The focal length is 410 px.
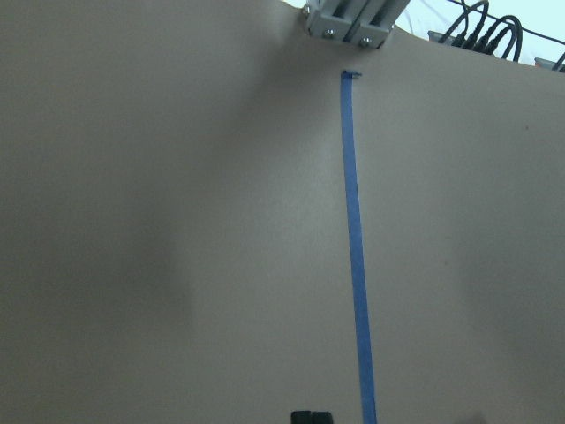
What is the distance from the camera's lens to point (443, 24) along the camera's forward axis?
50.0 cm

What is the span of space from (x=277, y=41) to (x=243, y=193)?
0.135 m

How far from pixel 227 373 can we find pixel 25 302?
117 millimetres

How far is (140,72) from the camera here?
285 mm

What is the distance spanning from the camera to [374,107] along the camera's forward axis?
0.335 m

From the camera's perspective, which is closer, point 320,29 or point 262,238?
point 262,238

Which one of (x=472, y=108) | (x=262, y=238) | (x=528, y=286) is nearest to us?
(x=262, y=238)

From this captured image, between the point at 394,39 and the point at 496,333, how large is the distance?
258 millimetres

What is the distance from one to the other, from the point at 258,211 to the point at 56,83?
0.155 meters

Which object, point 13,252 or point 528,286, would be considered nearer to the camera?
point 13,252

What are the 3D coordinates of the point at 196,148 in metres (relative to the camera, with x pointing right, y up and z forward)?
(-0.059, 0.044, 0.278)

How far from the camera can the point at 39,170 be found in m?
0.245

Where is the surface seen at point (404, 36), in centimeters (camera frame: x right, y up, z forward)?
(11.0, 16.1, 37.2)

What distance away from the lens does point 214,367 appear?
0.776 feet

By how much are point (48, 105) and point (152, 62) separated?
75 millimetres

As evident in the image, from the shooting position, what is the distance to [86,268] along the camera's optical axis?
23.4 cm

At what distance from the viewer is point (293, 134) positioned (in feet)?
0.997

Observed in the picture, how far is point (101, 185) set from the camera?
0.252 meters

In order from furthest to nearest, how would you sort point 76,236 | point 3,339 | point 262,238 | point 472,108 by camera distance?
point 472,108 > point 262,238 > point 76,236 > point 3,339

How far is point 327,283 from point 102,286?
138mm

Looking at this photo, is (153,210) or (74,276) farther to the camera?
(153,210)

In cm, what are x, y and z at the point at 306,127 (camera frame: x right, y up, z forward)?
(1.8, 6.5, 30.9)

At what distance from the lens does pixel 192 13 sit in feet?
1.029
